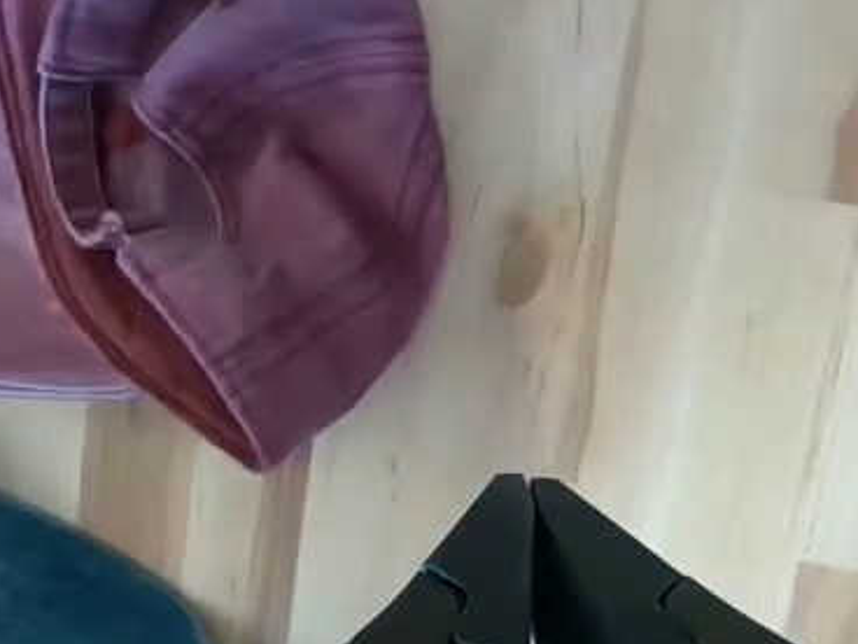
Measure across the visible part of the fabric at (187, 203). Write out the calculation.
Physical span ≈ 14.0 cm
Endpoints: (34, 228), (442, 163)
Span in pixels = sqrt((442 - 34)^2 + (228 - 163)^2) = 413 px
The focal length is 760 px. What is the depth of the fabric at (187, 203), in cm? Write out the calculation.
Distance from the camera = focal length * physical span / span in pixels = 760 * 14.0 / 413 = 25.8 cm
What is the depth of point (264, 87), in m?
0.25
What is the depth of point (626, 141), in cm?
25.7
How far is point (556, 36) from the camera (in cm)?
25.4
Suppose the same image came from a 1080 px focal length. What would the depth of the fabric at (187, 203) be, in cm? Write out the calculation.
Distance from the camera = focal length * physical span / span in pixels = 1080 * 14.0 / 413 = 36.6 cm
